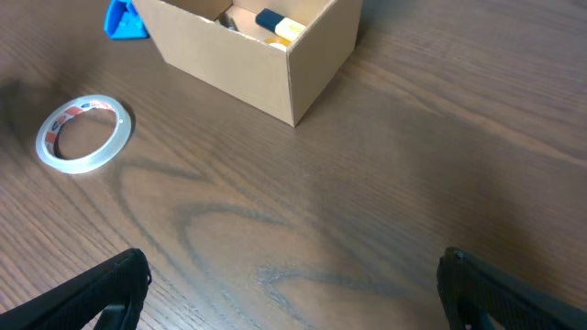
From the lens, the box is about 25.6 cm away.
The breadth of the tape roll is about 9.1 cm.
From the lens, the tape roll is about 29.8 cm away.
